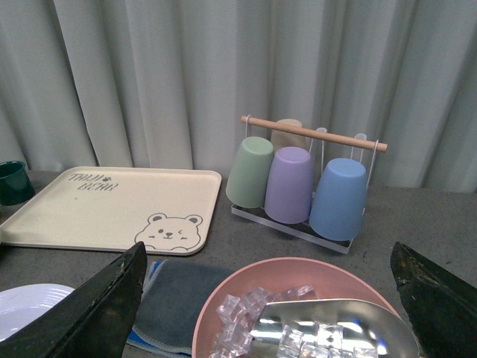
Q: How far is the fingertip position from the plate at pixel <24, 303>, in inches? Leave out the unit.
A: 16.9
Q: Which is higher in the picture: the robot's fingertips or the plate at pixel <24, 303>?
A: the robot's fingertips
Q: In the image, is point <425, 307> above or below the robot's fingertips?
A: below
